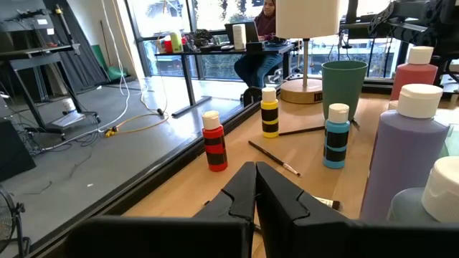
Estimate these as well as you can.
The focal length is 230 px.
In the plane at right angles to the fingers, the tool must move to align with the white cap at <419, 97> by 5 in right and 1 in up.
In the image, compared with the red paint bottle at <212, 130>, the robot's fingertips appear lower.
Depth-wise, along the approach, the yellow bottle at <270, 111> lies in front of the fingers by 13 in.
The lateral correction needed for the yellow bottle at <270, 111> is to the right.
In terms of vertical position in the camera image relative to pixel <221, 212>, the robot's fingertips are further up.
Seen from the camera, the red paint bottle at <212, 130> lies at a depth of 14 in.
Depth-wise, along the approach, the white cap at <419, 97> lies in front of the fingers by 3 in.
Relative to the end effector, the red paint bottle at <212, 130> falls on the left.
